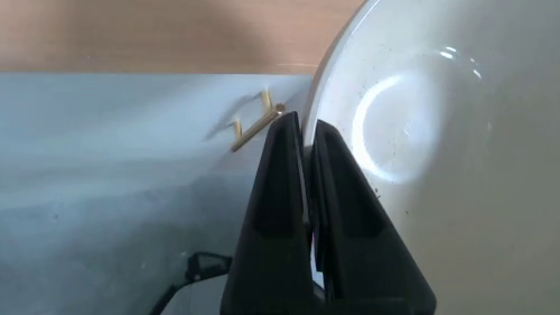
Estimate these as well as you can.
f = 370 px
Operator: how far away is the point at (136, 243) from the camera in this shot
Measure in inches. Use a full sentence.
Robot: From where the picture was taken, the point at (136, 243) is about 35.8 in away.
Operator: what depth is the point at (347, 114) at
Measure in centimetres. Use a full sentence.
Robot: The camera sees the point at (347, 114) at a depth of 15.4 cm.
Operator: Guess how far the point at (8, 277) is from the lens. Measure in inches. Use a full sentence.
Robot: The point at (8, 277) sits 30.9 in from the camera.
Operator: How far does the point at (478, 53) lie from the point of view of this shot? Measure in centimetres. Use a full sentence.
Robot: Relative to the camera, the point at (478, 53) sits at a depth of 15.5 cm.
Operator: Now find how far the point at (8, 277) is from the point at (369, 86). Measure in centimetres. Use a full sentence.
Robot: The direct distance between the point at (369, 86) and the point at (8, 277) works out to 94.0 cm.
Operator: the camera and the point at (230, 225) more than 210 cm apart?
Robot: no
